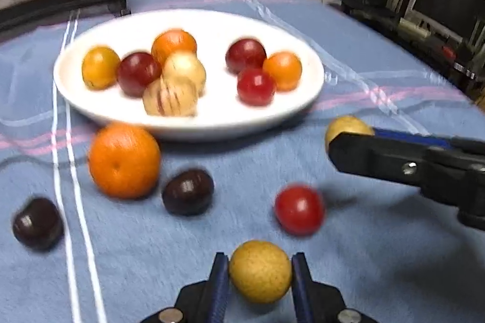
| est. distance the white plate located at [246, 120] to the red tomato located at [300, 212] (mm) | 67 |
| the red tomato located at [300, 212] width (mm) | 29 |
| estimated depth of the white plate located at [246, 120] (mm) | 185 |
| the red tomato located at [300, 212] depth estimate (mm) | 163 |
